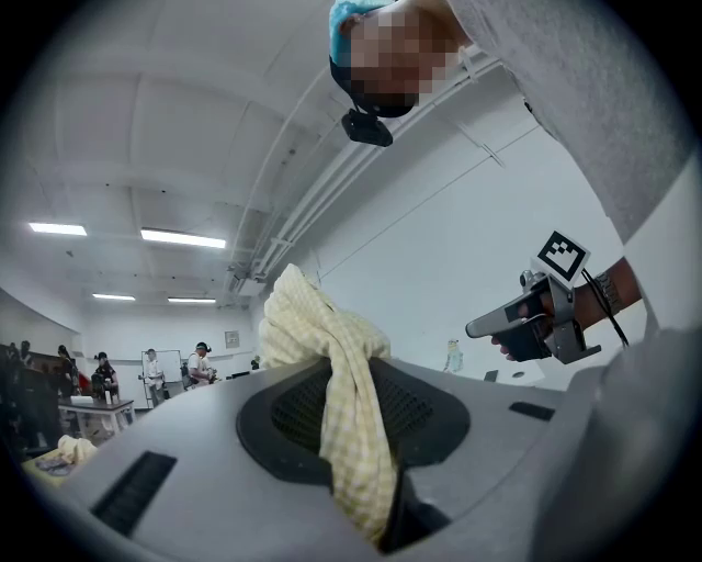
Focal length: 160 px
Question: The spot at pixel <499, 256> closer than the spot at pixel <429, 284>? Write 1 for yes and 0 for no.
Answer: 1

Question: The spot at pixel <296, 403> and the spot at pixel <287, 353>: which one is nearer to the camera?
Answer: That's the spot at pixel <296, 403>.

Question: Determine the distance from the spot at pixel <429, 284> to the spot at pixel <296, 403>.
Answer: I'd say 148.3 centimeters.

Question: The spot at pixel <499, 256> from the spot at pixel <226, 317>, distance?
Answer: Around 642.2 centimeters.

